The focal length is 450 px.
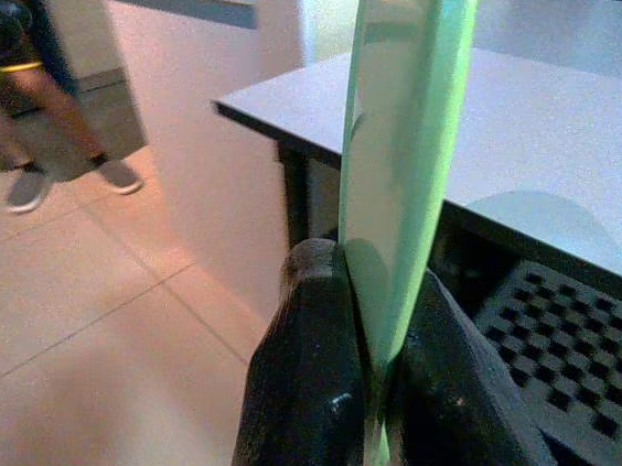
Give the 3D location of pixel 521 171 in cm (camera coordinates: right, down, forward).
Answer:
(15.4, -4.5, 32.0)

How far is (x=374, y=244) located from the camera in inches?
2.65

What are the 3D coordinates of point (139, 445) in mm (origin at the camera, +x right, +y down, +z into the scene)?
(-336, 417, 879)

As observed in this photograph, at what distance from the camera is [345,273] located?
0.079 meters

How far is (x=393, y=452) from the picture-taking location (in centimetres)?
6.8

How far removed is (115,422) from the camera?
2.995 feet

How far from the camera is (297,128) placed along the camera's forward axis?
399 mm

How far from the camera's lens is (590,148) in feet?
1.122

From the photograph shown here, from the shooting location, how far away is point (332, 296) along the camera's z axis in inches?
2.71

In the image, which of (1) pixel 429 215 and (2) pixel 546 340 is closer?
(1) pixel 429 215

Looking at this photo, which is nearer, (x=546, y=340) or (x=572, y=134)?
(x=572, y=134)

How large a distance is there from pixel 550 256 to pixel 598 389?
571 mm

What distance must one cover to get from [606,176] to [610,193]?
2.3cm

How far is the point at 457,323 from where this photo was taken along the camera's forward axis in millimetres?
64

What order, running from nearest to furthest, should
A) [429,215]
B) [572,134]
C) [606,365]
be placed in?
[429,215], [572,134], [606,365]

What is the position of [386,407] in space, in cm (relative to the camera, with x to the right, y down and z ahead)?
(1.2, 2.7, 6.8)

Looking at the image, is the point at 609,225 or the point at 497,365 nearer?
the point at 497,365

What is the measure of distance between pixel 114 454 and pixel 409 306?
99.2 cm

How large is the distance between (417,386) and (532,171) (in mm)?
306

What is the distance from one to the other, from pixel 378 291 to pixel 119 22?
3.560 ft

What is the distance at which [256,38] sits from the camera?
2.119ft

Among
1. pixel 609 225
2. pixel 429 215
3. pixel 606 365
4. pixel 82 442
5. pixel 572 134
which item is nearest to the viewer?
pixel 429 215
